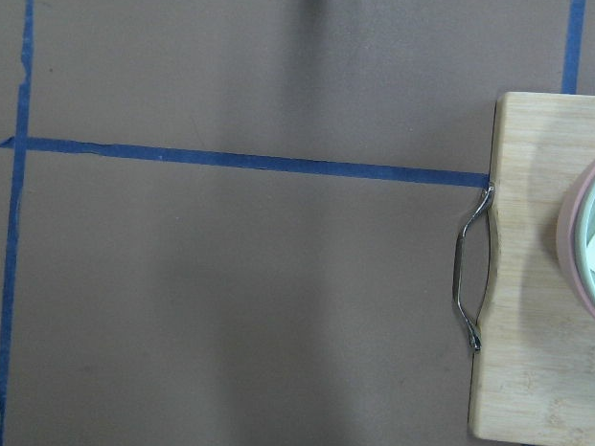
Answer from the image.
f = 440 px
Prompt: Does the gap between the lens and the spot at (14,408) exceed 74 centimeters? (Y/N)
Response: N

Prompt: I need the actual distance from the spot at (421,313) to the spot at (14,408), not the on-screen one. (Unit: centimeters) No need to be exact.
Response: 33 centimeters

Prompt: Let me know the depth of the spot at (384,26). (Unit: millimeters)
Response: 320 millimeters

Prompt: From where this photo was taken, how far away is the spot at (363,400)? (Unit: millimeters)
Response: 327 millimeters

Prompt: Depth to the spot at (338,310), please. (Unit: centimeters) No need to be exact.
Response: 33 centimeters

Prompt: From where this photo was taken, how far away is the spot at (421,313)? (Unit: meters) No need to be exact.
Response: 0.32 meters

